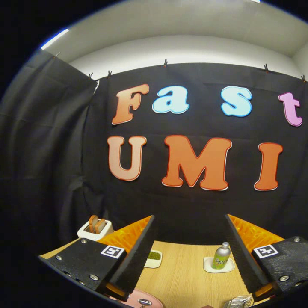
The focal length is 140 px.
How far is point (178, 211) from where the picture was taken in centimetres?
73.2

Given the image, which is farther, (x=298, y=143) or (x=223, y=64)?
(x=223, y=64)

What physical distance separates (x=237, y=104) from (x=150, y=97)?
550mm

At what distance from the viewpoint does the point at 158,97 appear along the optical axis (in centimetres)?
85.1

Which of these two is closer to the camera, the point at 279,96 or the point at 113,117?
the point at 279,96

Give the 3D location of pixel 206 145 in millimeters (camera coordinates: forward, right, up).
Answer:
(692, 272, 52)

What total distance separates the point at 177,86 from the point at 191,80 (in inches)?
4.41

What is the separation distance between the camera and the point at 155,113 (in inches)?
32.97

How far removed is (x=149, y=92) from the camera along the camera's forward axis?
88.4cm

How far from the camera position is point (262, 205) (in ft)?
1.816

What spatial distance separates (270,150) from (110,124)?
1.054 meters

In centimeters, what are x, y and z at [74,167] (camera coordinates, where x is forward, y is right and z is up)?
(100.1, -66.1, -11.0)

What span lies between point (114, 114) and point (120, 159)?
1.252ft

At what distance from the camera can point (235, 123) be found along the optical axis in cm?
64.8

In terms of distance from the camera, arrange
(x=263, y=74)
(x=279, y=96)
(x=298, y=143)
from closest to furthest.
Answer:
1. (x=298, y=143)
2. (x=279, y=96)
3. (x=263, y=74)

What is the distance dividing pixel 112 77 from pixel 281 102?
1362mm

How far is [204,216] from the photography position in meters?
0.673

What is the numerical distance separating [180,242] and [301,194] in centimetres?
85.3

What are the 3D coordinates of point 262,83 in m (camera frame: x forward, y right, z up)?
(0.605, 0.664, 0.570)

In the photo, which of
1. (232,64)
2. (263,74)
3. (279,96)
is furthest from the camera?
(232,64)

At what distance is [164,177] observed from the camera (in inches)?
30.54

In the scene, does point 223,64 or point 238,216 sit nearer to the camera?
point 238,216

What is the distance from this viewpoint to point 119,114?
952mm
